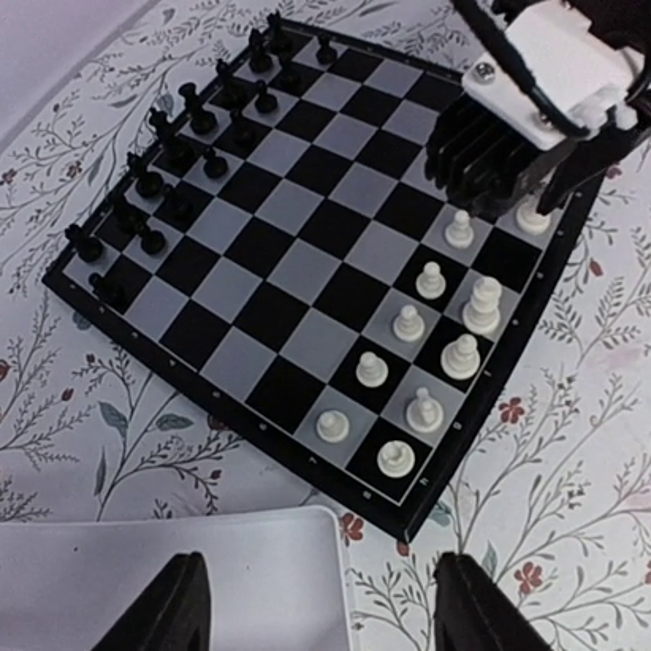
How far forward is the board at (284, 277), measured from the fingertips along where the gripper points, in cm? 21.7
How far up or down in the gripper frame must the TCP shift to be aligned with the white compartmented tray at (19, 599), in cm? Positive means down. 18.6
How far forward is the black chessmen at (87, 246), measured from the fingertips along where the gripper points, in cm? 24.7
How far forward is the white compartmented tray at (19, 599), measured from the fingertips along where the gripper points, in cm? 9.6
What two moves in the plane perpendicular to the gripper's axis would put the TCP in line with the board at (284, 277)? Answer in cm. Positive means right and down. (-2.1, 2.8)
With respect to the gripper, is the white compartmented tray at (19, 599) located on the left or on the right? left
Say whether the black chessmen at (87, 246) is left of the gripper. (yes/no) yes
